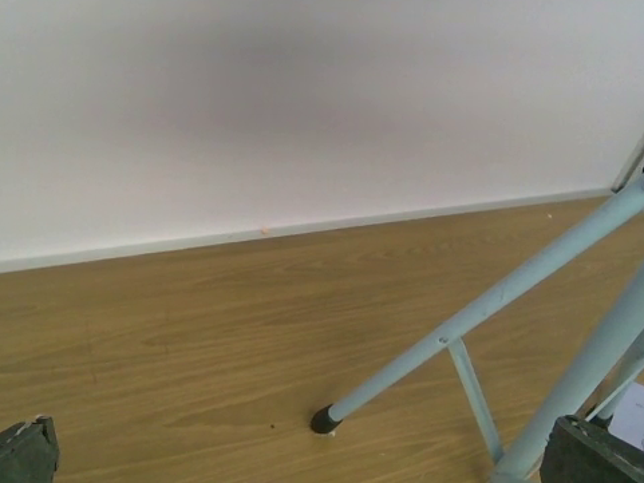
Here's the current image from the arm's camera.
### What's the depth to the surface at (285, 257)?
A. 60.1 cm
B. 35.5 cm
A.

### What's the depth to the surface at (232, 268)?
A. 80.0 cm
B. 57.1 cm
B.

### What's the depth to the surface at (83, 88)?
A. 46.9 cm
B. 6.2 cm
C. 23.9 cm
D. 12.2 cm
A.

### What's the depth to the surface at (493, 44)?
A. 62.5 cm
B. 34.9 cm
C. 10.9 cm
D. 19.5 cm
A.

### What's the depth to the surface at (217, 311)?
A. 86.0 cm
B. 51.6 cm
B.

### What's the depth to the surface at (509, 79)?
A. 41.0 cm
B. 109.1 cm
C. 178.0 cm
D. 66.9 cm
D.

